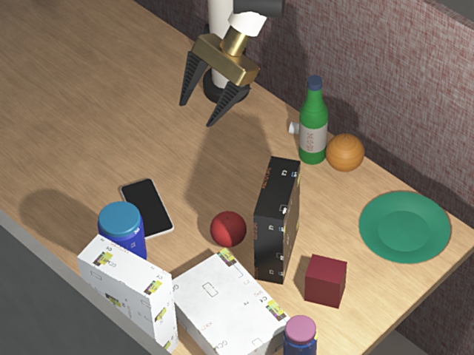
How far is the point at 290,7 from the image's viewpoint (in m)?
2.889

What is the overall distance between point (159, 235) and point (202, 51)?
45.0cm

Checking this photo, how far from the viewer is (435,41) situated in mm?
2578

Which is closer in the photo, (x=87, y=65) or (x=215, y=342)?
(x=215, y=342)

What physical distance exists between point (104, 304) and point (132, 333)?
0.230 ft

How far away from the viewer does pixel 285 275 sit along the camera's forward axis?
246.3 centimetres

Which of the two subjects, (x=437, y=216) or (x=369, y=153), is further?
(x=369, y=153)

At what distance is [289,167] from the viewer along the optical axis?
7.777 feet

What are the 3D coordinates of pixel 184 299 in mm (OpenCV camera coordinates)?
(-101, 235, 2363)

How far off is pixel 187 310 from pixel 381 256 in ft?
1.361

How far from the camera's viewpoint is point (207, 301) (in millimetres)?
2359

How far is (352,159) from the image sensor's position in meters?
2.584

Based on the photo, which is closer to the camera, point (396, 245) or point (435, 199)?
point (396, 245)

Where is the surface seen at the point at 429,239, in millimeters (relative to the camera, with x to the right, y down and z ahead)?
(393, 128, 2509)

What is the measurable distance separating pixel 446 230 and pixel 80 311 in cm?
91.0

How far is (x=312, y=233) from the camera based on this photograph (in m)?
2.533

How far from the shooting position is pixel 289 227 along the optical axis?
2388 mm
